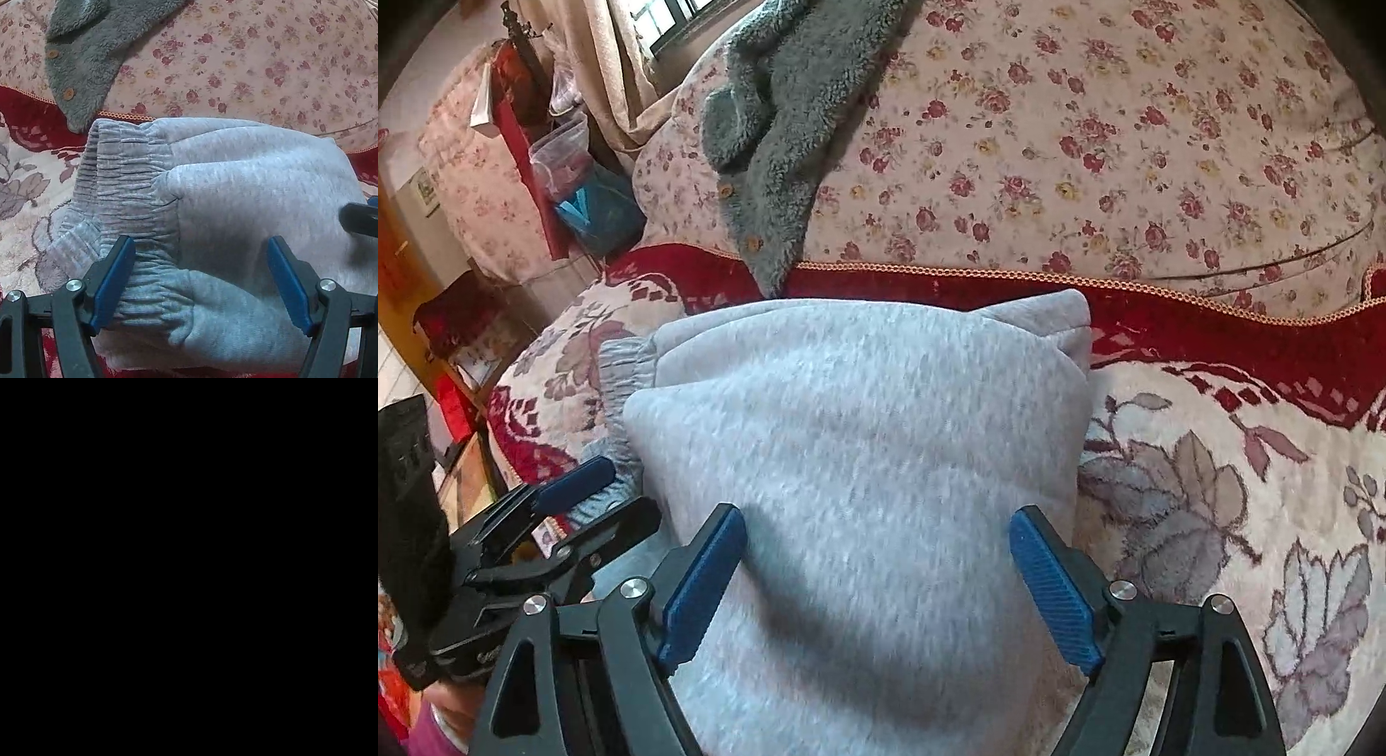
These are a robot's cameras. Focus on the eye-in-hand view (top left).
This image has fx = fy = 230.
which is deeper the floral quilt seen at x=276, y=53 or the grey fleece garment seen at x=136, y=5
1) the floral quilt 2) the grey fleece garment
1
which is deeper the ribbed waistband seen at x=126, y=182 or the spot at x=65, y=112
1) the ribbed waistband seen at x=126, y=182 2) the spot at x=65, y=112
2
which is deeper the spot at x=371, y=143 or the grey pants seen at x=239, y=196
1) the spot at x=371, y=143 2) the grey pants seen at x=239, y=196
1
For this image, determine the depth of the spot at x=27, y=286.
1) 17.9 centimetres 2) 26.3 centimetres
1
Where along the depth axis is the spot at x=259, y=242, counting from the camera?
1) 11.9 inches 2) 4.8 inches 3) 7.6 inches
2
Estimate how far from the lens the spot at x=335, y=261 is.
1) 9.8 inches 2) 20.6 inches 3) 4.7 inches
3
